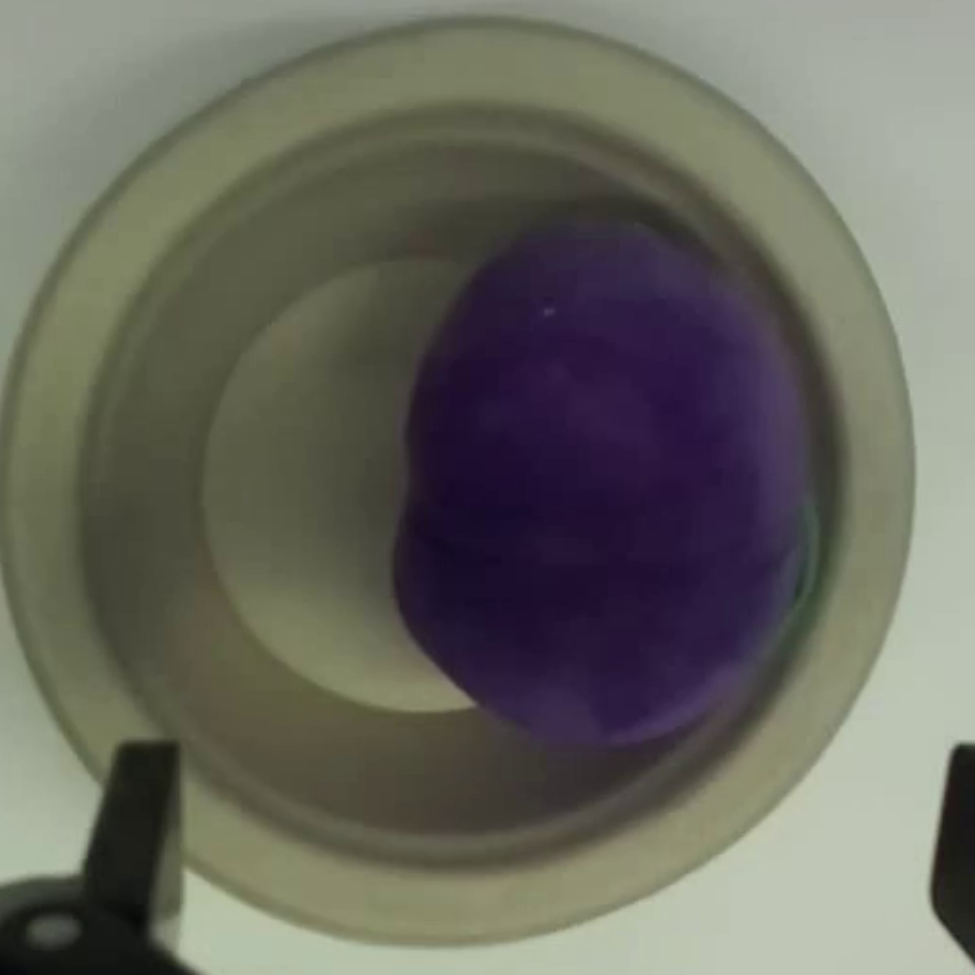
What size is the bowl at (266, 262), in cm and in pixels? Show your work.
Actual size ≈ 15.8 cm
Edge pixels: (43, 691), (870, 277)
Apparent size = sqrt((870 - 43)^2 + (691 - 277)^2) = 925 px
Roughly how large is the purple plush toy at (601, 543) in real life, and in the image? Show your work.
Actual size ≈ 8.4 cm
Edge pixels: (581, 742), (633, 226)
Apparent size = sqrt((633 - 581)^2 + (742 - 226)^2) = 519 px
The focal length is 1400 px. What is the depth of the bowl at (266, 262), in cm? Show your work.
Distance = focal length * actual size / apparent size = 1400 * 15.8 / 925 = 23.9 cm
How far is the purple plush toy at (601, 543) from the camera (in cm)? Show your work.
Distance = focal length * actual size / apparent size = 1400 * 8.4 / 519 = 22.7 cm
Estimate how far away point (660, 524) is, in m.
0.21
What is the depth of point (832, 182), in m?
0.27
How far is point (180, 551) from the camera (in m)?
0.27
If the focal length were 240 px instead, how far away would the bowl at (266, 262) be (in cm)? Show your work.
Distance = focal length * actual size / apparent size = 240 * 15.8 / 925 = 4.1 cm
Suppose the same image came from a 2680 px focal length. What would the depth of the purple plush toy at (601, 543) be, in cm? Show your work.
Distance = focal length * actual size / apparent size = 2680 * 8.4 / 519 = 43.4 cm
